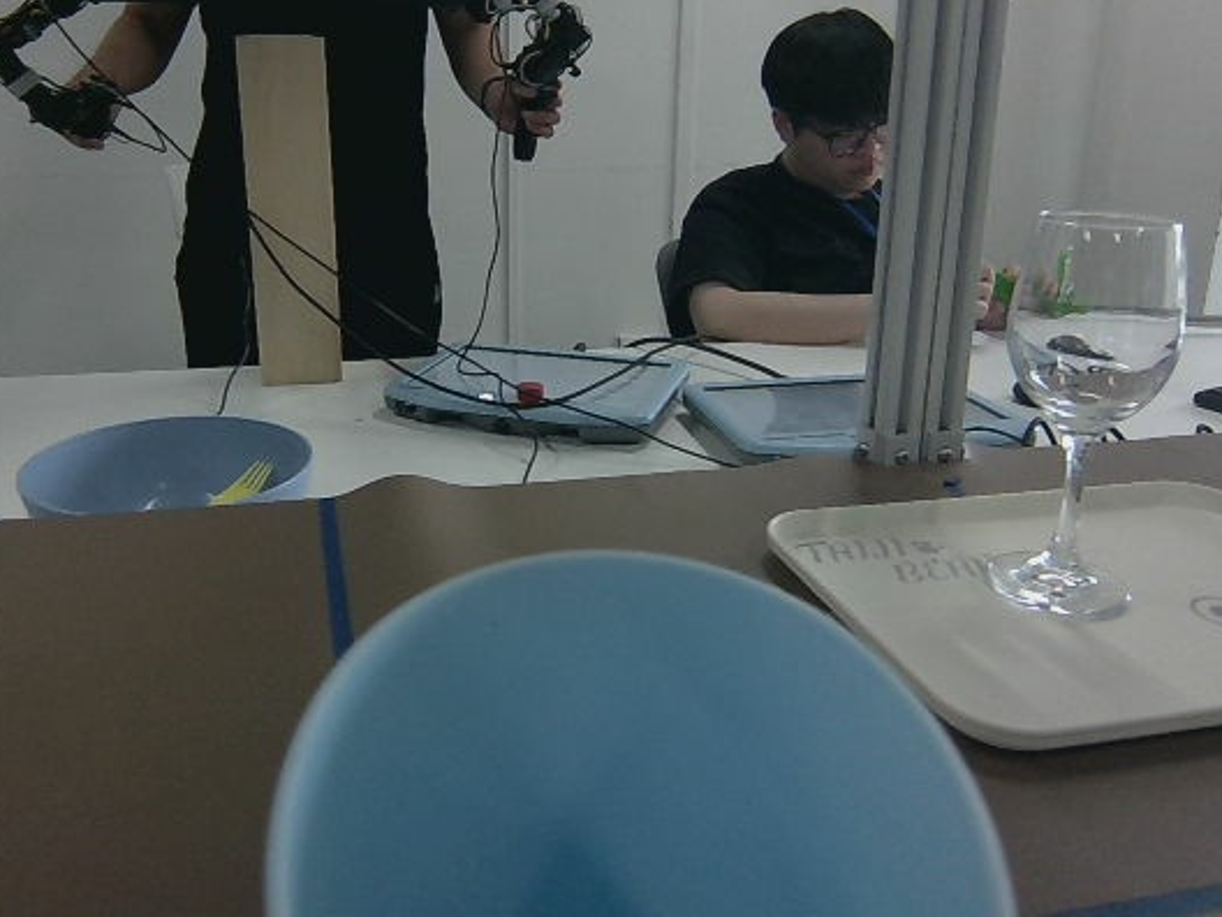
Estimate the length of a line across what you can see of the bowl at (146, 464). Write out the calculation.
Real size ≈ 19.6 cm
Edges: (18, 474), (311, 453)
Size in pixels = √((311 − 18)² + (474 − 453)²) = 294 px
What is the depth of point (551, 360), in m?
1.243
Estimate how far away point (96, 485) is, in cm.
78.5
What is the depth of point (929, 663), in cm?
49.5
